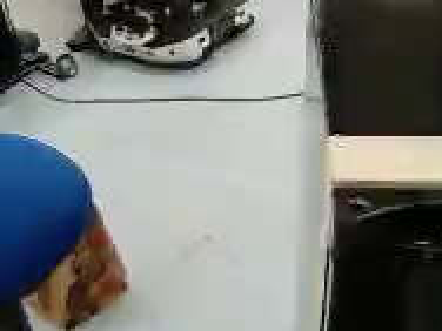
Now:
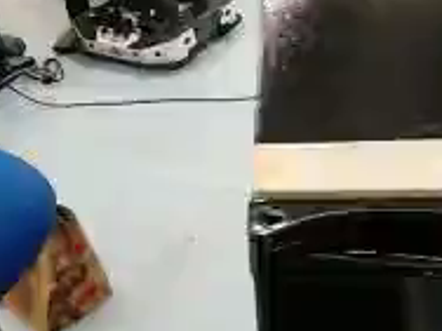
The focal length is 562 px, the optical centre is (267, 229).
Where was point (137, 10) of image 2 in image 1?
[152, 9]
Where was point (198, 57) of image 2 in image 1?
[212, 57]
